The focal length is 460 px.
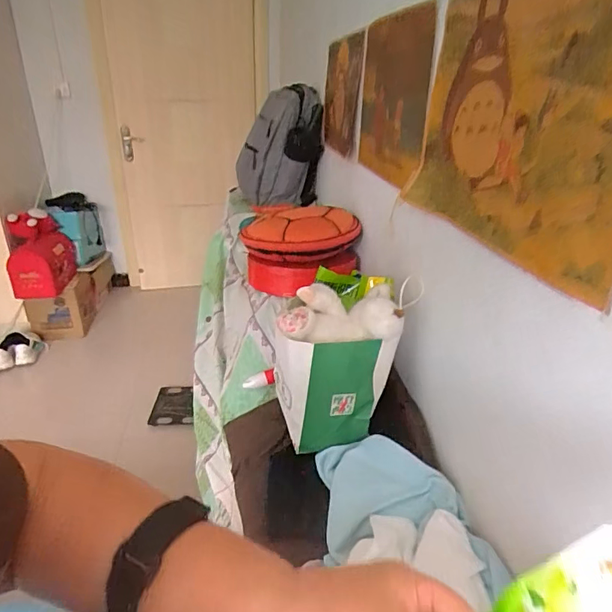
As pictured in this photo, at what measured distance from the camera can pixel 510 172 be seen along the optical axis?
514 mm

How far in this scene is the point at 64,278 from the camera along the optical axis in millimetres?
2538

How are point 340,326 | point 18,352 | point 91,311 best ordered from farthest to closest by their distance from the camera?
point 91,311, point 18,352, point 340,326

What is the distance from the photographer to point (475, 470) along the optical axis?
68.4cm

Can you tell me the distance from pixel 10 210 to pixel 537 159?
8.725 feet

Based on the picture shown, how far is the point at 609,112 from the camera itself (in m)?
0.384

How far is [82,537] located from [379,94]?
973 millimetres

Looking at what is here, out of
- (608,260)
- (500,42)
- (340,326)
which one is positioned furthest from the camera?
(340,326)

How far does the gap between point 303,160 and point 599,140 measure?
55.03 inches

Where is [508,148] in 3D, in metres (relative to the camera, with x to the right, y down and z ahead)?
(0.227, -0.177, 0.515)

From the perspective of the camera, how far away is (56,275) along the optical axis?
252.2cm

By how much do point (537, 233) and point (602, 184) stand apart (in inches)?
3.78

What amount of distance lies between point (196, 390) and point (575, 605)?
106.5cm

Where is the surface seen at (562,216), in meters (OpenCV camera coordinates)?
(0.248, -0.086, 0.445)

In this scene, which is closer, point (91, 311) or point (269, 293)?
point (269, 293)

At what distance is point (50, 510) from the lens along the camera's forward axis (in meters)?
0.271

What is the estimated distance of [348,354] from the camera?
747mm

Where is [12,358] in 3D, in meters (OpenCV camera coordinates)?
(-1.487, 0.264, 2.334)

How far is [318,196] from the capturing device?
65.68 inches

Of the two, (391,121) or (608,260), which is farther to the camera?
(391,121)

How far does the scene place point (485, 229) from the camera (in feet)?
1.936

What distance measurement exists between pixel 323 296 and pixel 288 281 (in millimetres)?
329

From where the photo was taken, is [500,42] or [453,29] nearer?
[500,42]
